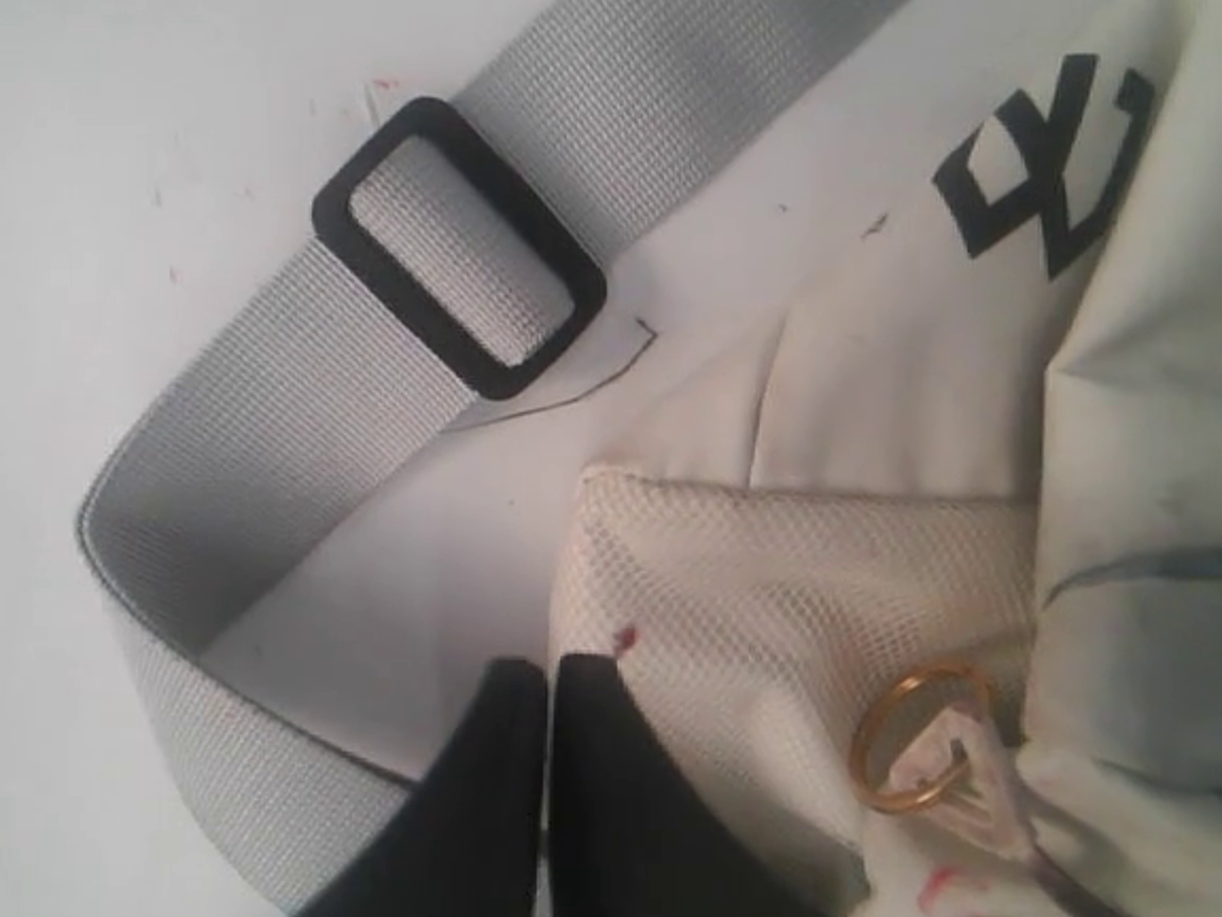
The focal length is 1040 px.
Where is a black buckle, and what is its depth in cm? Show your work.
Pixel: (431, 119)
Opposite edges: (362, 149), (563, 350)
Size in the image = sqrt((563 - 362)^2 + (350 - 149)^2) = 284 px
Physical size ≈ 4.5 cm
Depth = focal length * physical size / size in the image = 1040 * 4.5 / 284 = 16.5 cm
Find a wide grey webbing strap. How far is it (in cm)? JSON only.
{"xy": [635, 88], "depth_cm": 17.0}
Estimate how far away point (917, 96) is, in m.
0.177
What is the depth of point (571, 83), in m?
0.168
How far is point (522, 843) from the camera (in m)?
0.081
